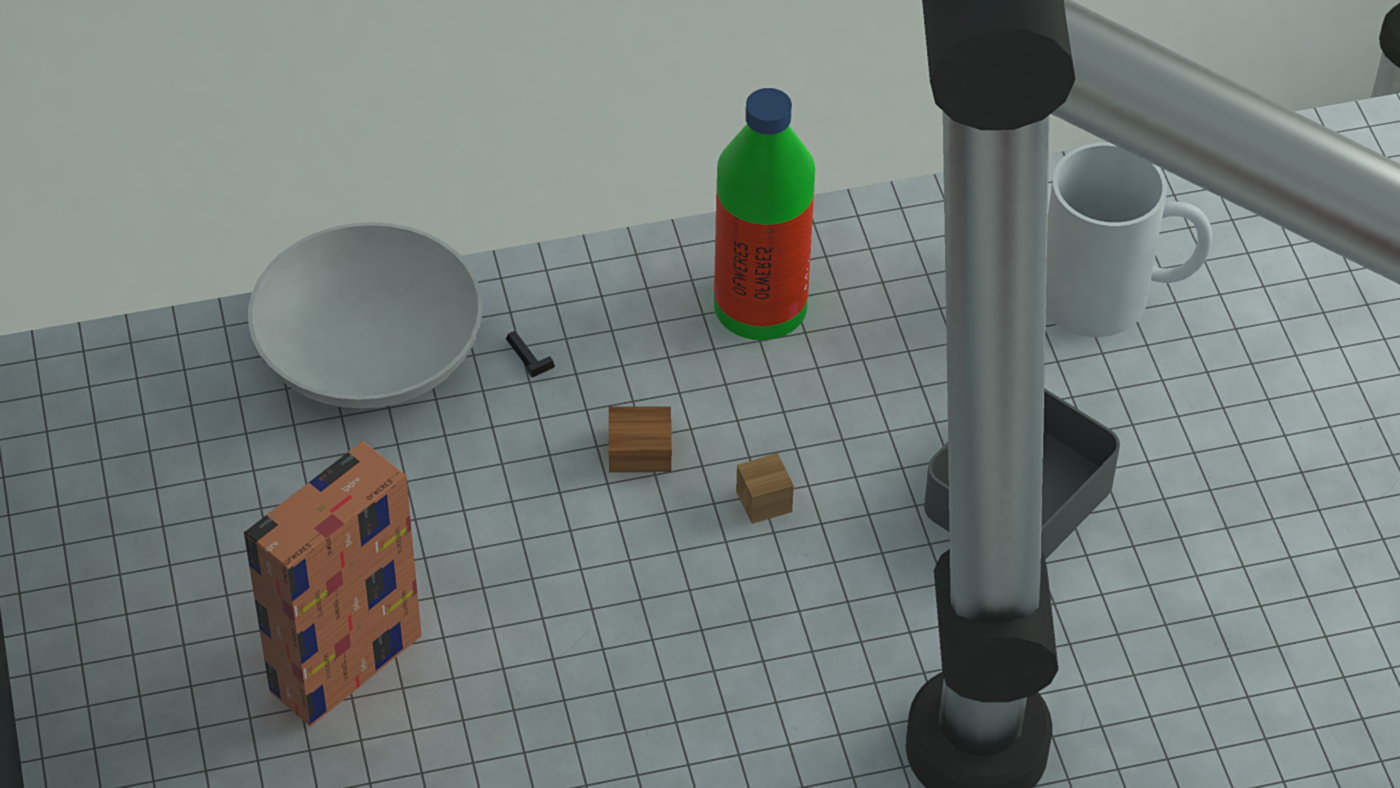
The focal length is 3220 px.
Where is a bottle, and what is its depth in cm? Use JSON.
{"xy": [763, 223], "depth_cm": 213.5}
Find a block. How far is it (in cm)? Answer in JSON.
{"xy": [764, 488], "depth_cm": 210.9}
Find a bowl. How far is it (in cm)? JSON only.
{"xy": [365, 314], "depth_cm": 223.3}
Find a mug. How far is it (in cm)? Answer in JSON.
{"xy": [1109, 239], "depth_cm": 215.5}
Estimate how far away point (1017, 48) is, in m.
1.488
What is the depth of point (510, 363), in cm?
221.2
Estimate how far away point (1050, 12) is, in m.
1.496
